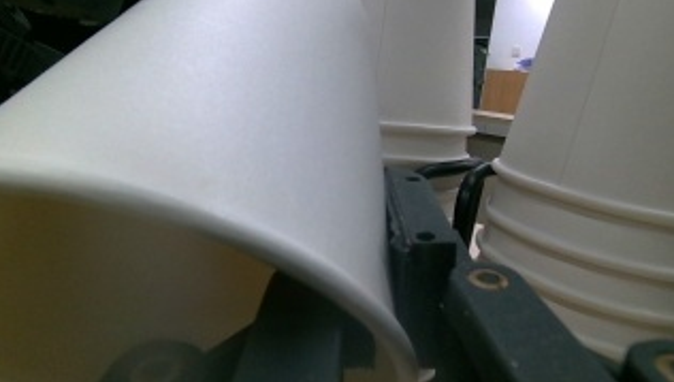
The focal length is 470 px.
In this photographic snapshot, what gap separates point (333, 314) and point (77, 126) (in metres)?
0.038

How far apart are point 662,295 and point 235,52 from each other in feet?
0.479

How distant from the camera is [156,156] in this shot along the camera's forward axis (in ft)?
0.161

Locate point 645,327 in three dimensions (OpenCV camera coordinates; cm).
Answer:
(9.5, 4.2, 14.5)

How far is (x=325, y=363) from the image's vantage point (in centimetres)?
5.3

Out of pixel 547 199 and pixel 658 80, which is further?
pixel 547 199

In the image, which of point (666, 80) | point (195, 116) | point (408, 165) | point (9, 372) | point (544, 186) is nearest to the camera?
point (195, 116)

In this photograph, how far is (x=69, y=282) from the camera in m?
0.104

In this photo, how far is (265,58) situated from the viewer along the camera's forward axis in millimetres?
71

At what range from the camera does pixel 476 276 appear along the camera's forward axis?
0.068 m

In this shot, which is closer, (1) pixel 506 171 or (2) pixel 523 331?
(2) pixel 523 331

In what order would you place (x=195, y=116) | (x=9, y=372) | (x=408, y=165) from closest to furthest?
(x=195, y=116) < (x=9, y=372) < (x=408, y=165)

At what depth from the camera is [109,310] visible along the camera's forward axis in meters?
0.113

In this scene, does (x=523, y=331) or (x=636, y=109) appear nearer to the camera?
(x=523, y=331)

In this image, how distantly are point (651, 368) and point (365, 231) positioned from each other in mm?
38

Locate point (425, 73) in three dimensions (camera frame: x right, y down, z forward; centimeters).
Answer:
(3.8, -5.1, 20.0)

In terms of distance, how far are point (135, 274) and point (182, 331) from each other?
2.0cm

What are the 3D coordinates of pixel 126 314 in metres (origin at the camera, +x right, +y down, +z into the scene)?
(-0.053, 0.031, 0.116)

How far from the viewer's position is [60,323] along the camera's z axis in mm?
101

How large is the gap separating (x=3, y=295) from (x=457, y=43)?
188 mm

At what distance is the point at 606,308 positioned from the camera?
14.5cm

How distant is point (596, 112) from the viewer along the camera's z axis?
14.5 cm

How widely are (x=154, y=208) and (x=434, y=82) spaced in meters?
0.174
